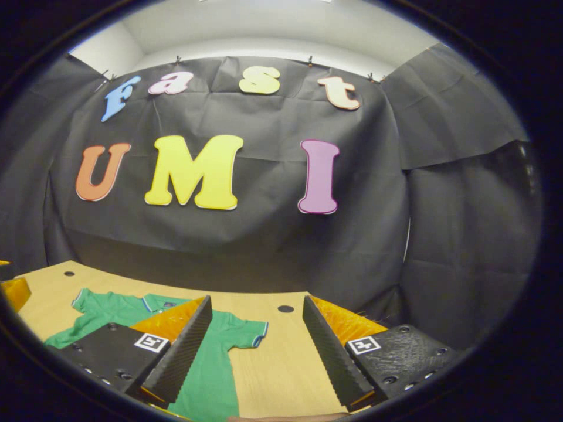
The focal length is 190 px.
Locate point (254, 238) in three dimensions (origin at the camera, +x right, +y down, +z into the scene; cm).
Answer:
(-8.8, 10.4, 61.8)

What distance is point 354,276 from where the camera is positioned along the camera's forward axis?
66.3cm

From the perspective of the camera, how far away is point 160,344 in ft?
0.16

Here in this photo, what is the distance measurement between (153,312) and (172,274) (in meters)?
0.21

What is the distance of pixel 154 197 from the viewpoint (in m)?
0.56

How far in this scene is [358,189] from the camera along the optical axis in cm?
70.9

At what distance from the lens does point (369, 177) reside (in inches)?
28.42

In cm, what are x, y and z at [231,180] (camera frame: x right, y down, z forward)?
(-17.2, -12.0, 62.7)

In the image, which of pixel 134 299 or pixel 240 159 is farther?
pixel 240 159

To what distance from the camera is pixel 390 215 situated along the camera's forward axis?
0.69 meters

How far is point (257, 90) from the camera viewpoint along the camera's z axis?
0.72 metres

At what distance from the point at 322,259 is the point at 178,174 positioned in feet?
2.09

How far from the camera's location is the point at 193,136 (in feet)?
2.04

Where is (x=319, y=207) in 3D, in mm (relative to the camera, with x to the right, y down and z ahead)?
(134, -15, 646)

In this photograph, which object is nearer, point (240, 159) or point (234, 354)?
point (234, 354)

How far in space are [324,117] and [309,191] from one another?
0.43 meters

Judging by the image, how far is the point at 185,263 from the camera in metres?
0.57

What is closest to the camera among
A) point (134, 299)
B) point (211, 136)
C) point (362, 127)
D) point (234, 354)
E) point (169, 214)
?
point (234, 354)

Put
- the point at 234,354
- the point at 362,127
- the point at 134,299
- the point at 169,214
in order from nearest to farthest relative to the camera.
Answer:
the point at 234,354 < the point at 134,299 < the point at 169,214 < the point at 362,127

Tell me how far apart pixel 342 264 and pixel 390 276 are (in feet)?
0.80

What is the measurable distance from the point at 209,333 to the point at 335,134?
2.969 ft

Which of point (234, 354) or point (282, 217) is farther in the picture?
point (282, 217)

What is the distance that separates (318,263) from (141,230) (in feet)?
2.19
